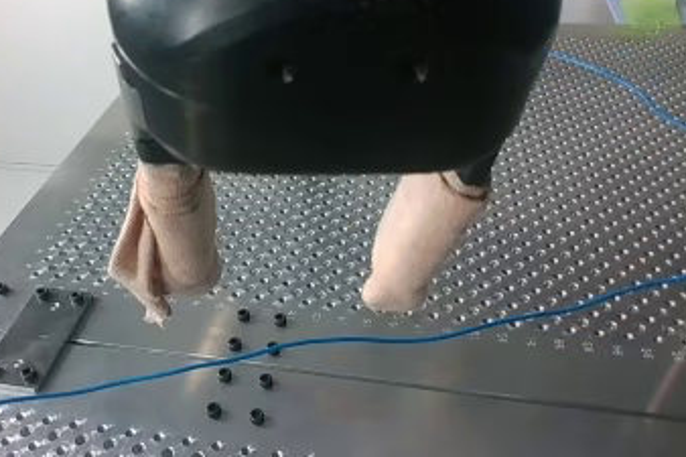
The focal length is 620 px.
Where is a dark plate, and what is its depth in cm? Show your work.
Position in the image: (35, 336)
Edge pixels: (1, 393), (69, 291)
Size in pixels = sqrt((69 - 1)^2 + (393 - 291)^2) = 123 px
True size: about 9.8 cm
Distance from the camera = focal length * true size / size in pixels = 620 * 9.8 / 123 = 49.4 cm
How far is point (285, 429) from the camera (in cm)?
41.0
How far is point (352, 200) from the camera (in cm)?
61.1
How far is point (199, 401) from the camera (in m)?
0.431
